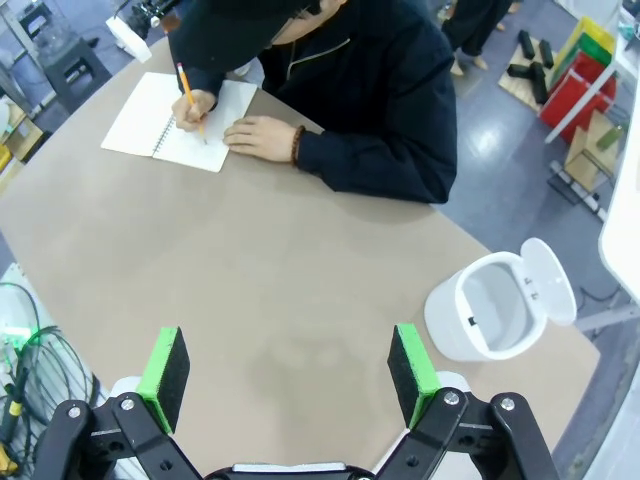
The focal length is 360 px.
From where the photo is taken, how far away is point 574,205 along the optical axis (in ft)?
5.371

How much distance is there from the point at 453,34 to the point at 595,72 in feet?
2.953

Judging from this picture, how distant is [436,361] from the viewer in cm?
52.8

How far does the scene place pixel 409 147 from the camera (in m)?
0.547

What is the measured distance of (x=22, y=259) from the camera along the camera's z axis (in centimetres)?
55.7

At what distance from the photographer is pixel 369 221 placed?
59.6 cm

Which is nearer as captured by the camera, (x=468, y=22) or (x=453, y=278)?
(x=453, y=278)

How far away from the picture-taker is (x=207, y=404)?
50.3 centimetres

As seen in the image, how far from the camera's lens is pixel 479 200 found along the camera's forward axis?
1621mm

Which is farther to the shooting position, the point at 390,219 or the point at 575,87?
the point at 575,87

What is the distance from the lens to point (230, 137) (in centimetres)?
60.0

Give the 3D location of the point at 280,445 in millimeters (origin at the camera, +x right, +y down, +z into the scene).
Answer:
(-58, 293, 487)

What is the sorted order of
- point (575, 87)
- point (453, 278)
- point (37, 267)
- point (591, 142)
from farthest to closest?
point (575, 87) → point (591, 142) → point (37, 267) → point (453, 278)

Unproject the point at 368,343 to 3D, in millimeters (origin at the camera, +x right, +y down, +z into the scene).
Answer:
(74, 143, 537)

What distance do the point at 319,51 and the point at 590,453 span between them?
6.623 ft

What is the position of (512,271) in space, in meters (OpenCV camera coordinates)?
(0.266, 0.030, 0.453)

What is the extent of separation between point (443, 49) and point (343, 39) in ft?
0.512

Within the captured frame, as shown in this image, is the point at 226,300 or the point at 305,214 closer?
the point at 226,300

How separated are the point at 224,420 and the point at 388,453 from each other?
0.832 feet

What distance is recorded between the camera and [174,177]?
0.613 metres

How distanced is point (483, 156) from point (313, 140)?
1.448m

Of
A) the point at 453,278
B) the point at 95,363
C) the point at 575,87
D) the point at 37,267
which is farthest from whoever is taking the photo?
the point at 575,87

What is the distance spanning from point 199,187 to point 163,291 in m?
0.190
